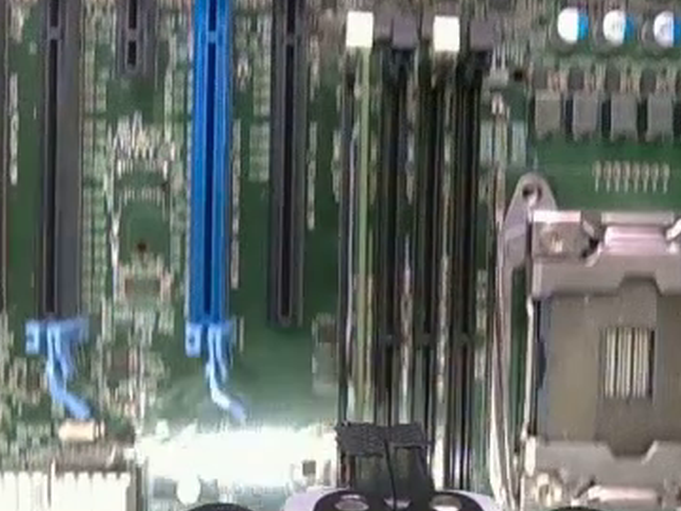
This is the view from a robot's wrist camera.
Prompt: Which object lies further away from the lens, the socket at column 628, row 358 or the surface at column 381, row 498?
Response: The socket at column 628, row 358

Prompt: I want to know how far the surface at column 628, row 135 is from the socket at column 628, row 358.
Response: Around 6.2 cm

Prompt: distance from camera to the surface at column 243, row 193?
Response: Around 20.4 cm

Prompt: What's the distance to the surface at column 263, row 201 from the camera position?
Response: Around 20.4 cm

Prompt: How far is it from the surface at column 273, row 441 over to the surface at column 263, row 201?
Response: Around 6.7 cm

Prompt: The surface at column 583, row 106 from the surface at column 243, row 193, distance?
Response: Around 9.6 cm

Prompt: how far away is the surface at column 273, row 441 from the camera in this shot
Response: Around 21.0 cm

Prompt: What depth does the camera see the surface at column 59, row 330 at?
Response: Around 19.4 cm

